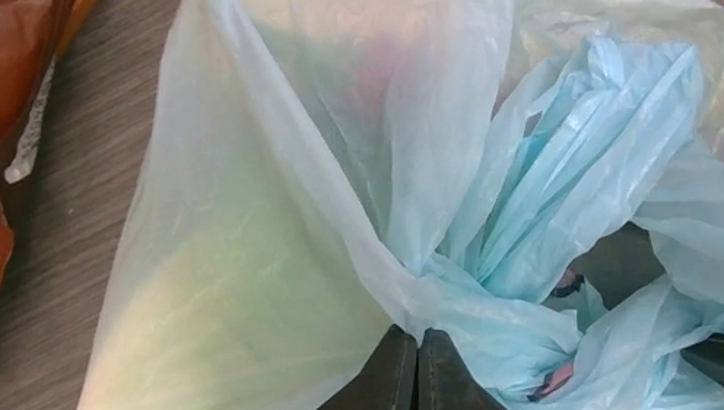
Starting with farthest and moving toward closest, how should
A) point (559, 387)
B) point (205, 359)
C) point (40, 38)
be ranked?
point (40, 38) → point (205, 359) → point (559, 387)

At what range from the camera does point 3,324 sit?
29.0 cm

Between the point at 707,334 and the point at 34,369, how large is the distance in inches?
10.72

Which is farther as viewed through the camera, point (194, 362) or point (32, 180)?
point (32, 180)

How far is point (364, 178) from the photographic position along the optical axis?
6.83 inches

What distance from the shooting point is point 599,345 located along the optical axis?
0.162 metres

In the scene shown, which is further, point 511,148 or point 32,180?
point 32,180

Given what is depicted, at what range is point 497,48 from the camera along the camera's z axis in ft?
0.517

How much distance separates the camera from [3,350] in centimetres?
28.9

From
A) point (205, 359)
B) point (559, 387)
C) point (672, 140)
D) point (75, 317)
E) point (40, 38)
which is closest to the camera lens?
point (672, 140)

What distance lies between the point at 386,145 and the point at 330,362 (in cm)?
6.7

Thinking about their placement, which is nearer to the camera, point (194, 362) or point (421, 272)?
point (421, 272)

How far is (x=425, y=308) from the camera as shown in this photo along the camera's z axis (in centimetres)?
14.6

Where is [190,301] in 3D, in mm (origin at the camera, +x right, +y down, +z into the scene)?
(-52, 30, 197)

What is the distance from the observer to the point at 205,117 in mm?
194

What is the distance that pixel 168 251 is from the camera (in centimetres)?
20.0

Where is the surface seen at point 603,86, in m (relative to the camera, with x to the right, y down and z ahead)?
(0.055, -0.027, 0.142)

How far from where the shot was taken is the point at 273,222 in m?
0.190

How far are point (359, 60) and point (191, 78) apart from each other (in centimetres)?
5.2

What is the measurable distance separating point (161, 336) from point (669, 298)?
15.1cm

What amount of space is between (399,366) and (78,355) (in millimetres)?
220

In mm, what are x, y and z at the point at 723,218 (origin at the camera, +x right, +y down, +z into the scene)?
(89, 3, 147)
